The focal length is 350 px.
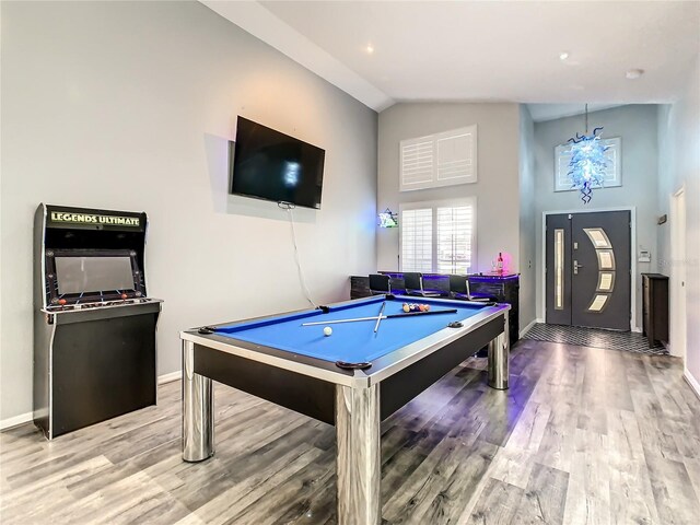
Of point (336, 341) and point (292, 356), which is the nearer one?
point (292, 356)

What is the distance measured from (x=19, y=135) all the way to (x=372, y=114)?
5092mm

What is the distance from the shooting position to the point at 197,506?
1.68m

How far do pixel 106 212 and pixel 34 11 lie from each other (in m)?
1.56

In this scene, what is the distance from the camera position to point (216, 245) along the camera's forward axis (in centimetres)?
384

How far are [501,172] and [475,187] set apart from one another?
43cm

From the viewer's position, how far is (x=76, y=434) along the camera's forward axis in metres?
2.41

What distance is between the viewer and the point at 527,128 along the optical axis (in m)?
5.76

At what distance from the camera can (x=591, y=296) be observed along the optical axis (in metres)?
6.02

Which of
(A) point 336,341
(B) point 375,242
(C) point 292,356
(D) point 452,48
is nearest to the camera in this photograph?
(C) point 292,356

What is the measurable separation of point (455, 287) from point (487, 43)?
109 inches

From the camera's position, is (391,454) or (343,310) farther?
(343,310)

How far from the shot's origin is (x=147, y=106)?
10.6 ft

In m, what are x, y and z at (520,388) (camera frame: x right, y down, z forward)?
(1.57, 1.17, 3.23)

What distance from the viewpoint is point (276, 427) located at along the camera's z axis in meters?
2.51

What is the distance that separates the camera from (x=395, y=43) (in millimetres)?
3857

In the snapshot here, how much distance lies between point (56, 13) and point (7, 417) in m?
3.05

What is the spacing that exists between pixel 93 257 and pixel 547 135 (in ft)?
23.2

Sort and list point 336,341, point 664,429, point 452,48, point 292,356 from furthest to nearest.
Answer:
point 452,48, point 664,429, point 336,341, point 292,356

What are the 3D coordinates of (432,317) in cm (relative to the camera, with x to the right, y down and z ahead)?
(63, 42, 265)

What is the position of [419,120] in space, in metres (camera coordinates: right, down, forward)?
(1.20, -2.44, 6.01)

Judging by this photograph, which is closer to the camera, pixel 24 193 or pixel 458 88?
pixel 24 193

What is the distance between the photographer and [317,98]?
5168mm
